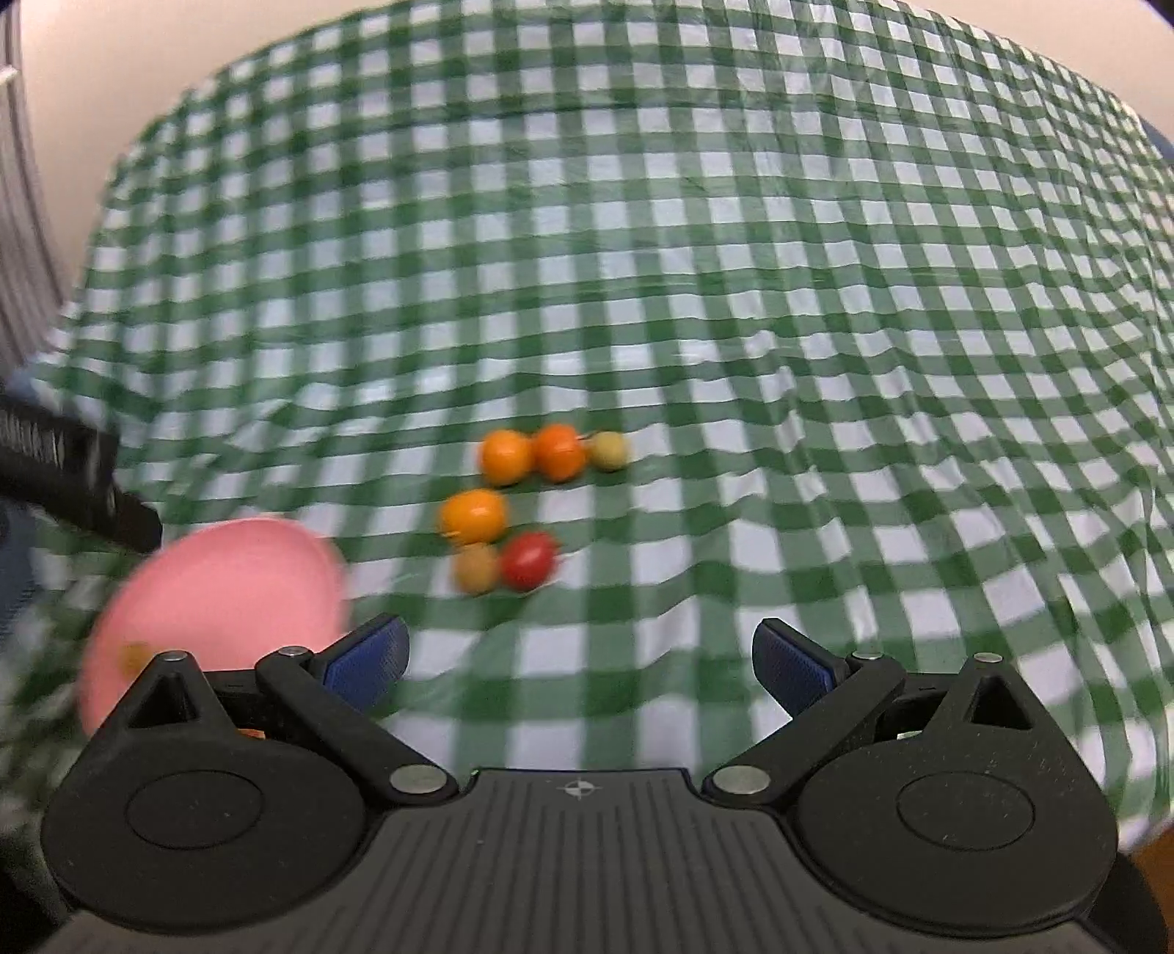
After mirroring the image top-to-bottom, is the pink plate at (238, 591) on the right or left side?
Left.
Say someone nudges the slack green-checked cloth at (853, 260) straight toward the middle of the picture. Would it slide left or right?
Left.
